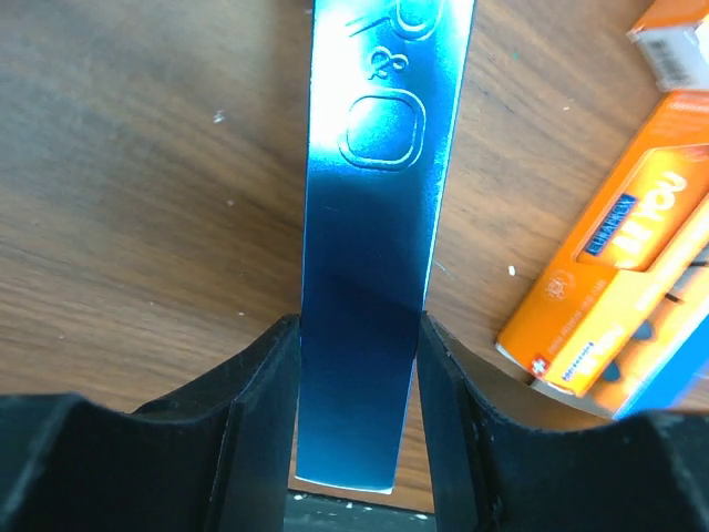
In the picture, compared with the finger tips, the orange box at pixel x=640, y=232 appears higher.
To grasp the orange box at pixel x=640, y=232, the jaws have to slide right.
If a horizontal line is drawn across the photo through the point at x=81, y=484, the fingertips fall above it.
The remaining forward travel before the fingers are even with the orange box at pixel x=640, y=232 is 2 in.
